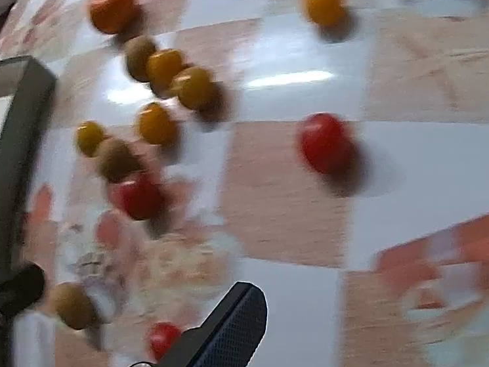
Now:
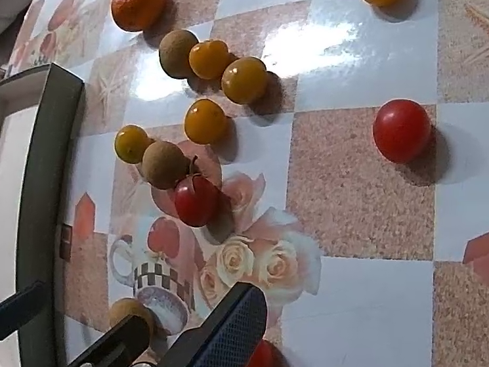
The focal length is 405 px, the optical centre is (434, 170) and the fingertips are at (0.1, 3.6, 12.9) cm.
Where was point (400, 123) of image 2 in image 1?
[319, 136]
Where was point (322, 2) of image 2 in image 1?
[272, 21]
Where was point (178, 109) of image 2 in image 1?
[135, 110]
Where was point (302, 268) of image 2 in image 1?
[225, 267]
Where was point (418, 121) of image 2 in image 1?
[336, 135]
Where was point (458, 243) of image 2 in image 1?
[369, 254]
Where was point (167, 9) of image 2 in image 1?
[137, 16]
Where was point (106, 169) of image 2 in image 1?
[66, 162]
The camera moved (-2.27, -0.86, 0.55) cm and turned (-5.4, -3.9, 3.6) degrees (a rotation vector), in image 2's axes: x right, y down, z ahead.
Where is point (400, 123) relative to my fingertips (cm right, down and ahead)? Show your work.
In image 1: (319, 136)
Lens distortion: too large to triangulate
Depth ≈ 14.6 cm
Right of the camera = (x - centre x) · depth / focal length = (400 - 434) · 14.6 / 405 = -1.2 cm
Down from the camera = (y - centre y) · depth / focal length = (123 - 170) · 14.6 / 405 = -1.7 cm
From the fingertips = (right, down, depth) - fingertips = (-1.2, -1.7, 14.6) - (0.1, 3.6, 12.9) = (-1.3, -5.3, 1.7) cm
Between the fingers? no
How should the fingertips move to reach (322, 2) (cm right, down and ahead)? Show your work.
In image 1: (272, 21)
Lens distortion: too large to triangulate
Depth ≈ 18.6 cm
Right of the camera ≈ -5.6 cm
Down from the camera ≈ -8.5 cm
From the fingertips = (right, down, depth) - fingertips = (-5.6, -8.5, 18.6) - (0.1, 3.6, 12.9) = (-5.7, -12.1, 5.7) cm
Between the fingers? no
